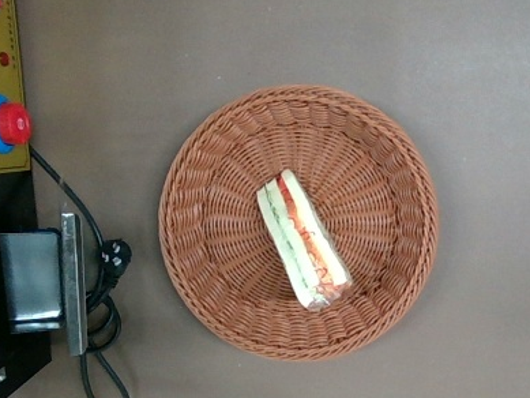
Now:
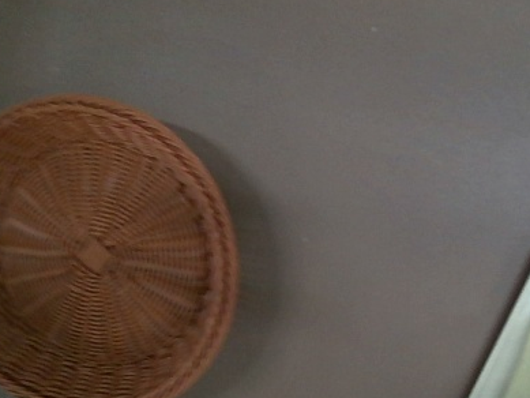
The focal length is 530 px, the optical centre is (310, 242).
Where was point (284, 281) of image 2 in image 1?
[455, 198]
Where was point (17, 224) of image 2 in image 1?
[220, 217]
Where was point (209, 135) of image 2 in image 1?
[363, 96]
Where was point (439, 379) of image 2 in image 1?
out of view
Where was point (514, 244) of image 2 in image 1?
out of view
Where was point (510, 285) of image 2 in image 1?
out of view
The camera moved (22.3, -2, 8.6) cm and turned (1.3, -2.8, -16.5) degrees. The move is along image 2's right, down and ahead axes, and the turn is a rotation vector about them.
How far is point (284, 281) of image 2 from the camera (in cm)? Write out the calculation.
Match in image 1: (455, 198)
Lens distortion: small
With the camera's turn undone = (455, 198) rotated by (-1.3, 2.8, 16.5) degrees = (488, 257)
Parallax in x = 488 - 284 = 204 px
Pixels from centre = 488 - 310 = 178 px
Depth = (focal length * move right - pixels from centre * move ahead) / parallax = (530 * 22.3 - 178 * 8.6) / 204 = (11819 - 1530.8) / 204 = 10288.2 / 204 = 50.4 cm
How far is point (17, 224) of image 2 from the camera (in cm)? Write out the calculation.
Match in image 1: (220, 217)
Lens distortion: small
With the camera's turn undone = (220, 217) rotated by (-1.3, 2.8, 16.5) degrees = (255, 208)
Parallax in x = 255 - 17 = 238 px
Pixels from centre = 255 - 310 = -55 px
Depth = (focal length * move right - pixels from centre * move ahead) / parallax = (530 * 22.3 - (-55) * 8.6) / 238 = (11819 - (-473)) / 238 = 12292 / 238 = 51.6 cm
